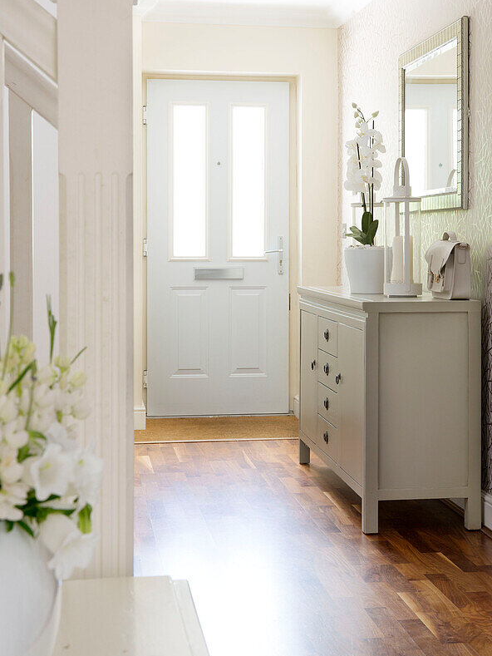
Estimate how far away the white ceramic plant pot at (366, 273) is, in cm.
371.5
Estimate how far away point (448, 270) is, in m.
3.412
